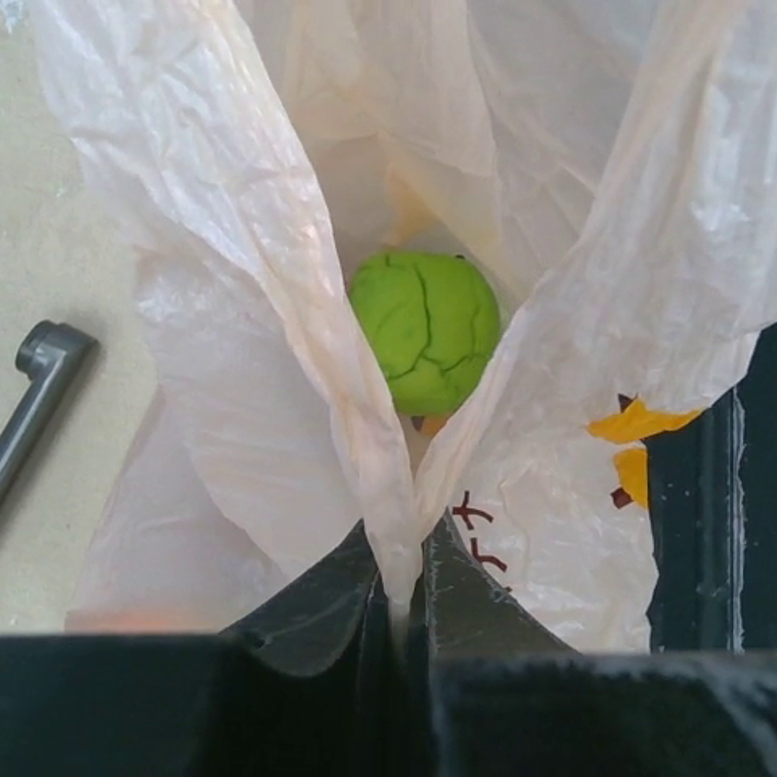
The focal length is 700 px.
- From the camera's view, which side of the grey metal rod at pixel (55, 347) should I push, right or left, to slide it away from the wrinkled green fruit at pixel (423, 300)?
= right
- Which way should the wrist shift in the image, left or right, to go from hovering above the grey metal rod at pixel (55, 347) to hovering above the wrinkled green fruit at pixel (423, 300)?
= right
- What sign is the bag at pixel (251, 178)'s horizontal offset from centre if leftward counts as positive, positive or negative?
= positive
